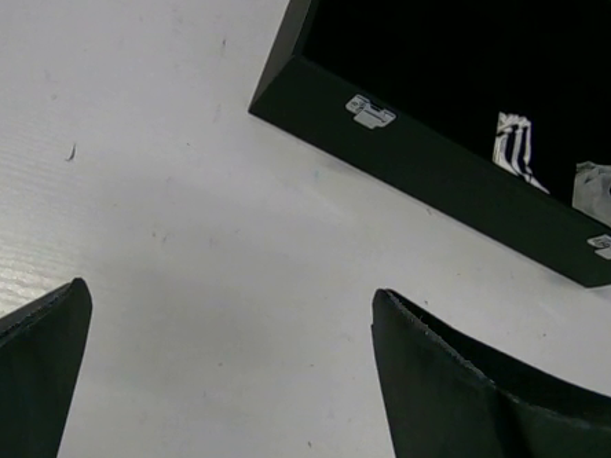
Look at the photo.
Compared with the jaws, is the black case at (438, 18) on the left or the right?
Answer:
Right.
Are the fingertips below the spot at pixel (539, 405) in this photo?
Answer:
No.
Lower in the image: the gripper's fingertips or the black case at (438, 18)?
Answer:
The gripper's fingertips.
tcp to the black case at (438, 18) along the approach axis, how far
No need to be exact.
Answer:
Approximately 13 inches.
